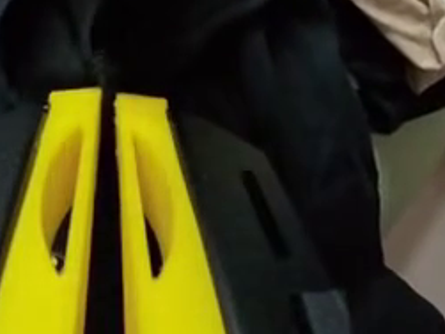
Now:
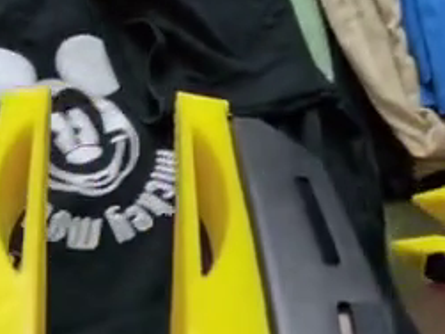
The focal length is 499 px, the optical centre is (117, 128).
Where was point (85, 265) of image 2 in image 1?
out of view
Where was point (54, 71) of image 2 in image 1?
out of view
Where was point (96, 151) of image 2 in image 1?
out of view
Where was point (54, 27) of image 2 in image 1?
out of view
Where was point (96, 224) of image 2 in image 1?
out of view
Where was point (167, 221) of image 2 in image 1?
out of view
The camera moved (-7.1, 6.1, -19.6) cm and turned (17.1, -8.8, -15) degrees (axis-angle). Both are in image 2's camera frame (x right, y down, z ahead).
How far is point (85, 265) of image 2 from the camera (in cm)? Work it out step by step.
Match in image 1: out of view, so can't triangulate
Estimated depth ≈ 32.0 cm
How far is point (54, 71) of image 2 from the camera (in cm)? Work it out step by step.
Match in image 1: out of view, so can't triangulate
Estimated depth ≈ 38.3 cm
